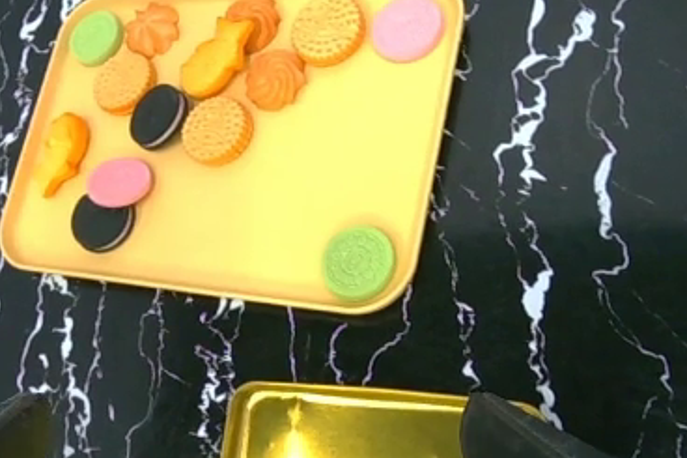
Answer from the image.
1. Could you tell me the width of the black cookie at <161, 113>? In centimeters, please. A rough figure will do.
5 cm
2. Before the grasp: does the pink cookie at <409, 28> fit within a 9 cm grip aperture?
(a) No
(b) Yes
(b)
